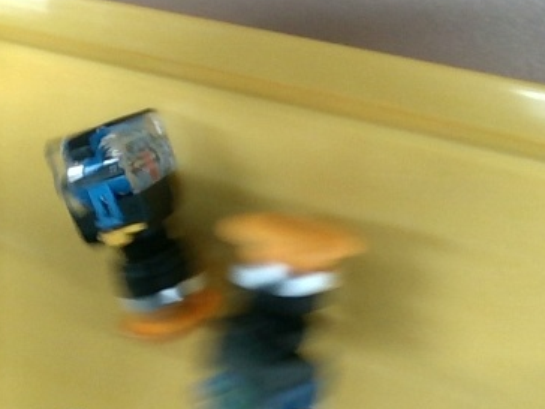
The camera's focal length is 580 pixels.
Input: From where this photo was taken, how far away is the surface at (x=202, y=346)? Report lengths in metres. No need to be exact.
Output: Close to 0.24 metres.
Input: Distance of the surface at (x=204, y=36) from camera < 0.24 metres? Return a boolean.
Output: True
